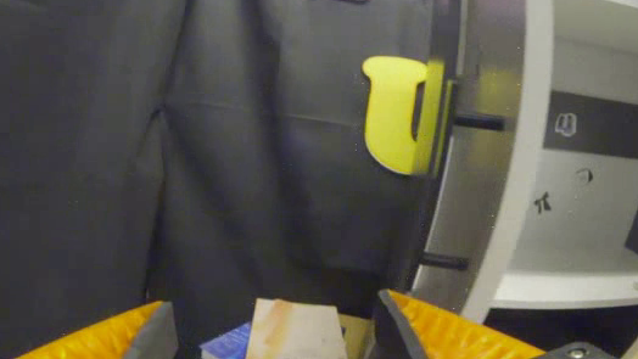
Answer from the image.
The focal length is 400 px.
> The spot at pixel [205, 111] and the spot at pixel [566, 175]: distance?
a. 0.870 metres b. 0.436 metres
a.
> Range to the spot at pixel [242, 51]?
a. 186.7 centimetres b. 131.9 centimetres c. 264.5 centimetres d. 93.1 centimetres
d.
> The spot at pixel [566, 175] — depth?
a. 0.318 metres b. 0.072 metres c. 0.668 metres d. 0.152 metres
c.
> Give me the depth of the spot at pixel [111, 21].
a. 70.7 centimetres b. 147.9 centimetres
a.
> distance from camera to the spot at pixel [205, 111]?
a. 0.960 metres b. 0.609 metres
a.
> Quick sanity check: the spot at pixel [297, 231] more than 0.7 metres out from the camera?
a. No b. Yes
b.
